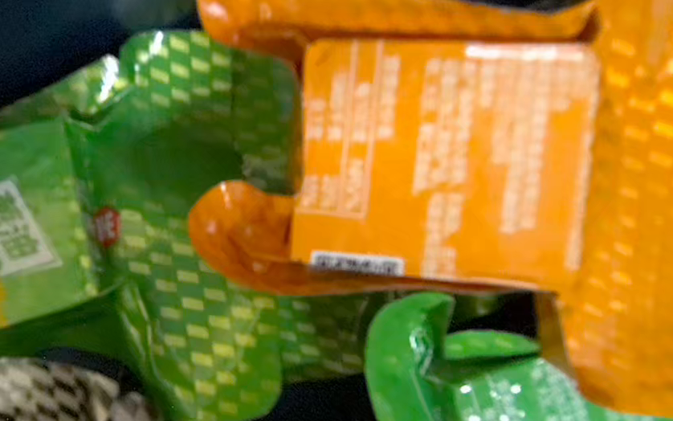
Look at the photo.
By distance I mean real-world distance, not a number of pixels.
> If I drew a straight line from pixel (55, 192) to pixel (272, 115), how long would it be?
41 mm
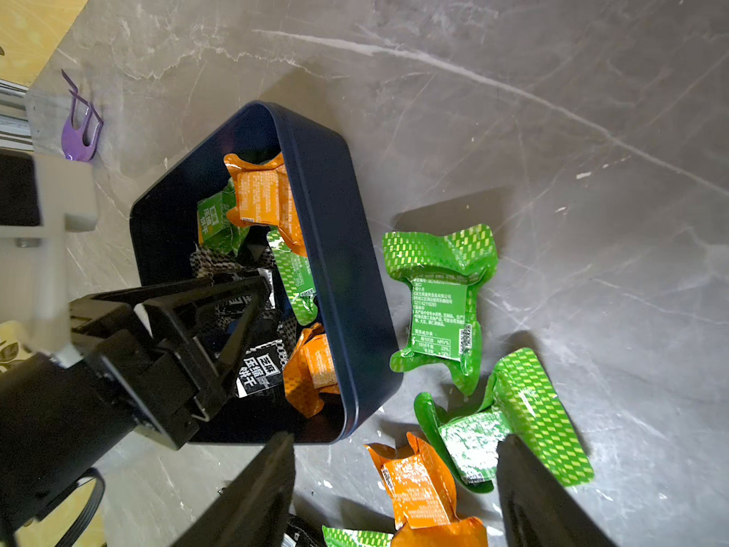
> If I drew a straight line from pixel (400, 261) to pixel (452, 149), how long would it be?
69 mm
